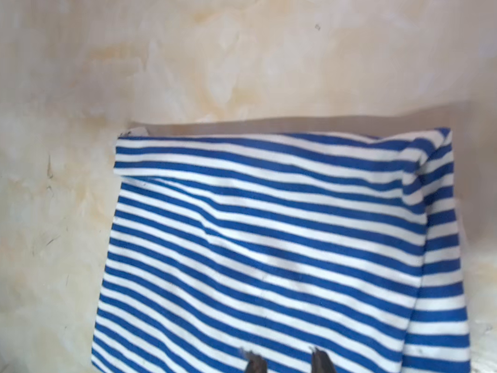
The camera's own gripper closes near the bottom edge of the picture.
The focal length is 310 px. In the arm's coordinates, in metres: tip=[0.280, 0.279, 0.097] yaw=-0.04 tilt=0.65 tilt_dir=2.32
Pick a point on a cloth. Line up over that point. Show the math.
Cloth: pixel (285, 243)
Going straight down, the gripper lands at: (356, 292)
Error right in the picture ≈ -0.041 m
Error up in the picture ≈ 0.021 m
Picture right, in the arm's axes = (cos(yaw), sin(yaw)) = (cos(-0.04), sin(-0.04)) = (0.999, -0.040)
Picture up, in the arm's axes = (-sin(yaw), cos(yaw)) = (0.040, 0.999)
Move = error right × picture right + error up × picture up = -0.041 × (0.999, -0.040) + 0.021 × (0.040, 0.999) = (-0.040, 0.023) m
New position = tip + move = (0.280, 0.279) + (-0.040, 0.023) = (0.240, 0.302) m
Distance to move = √((-0.040)² + 0.023²) = 0.046 m
Lined up to begin with (within 0.02 m)? 0.046 ≥ 0.02, so no
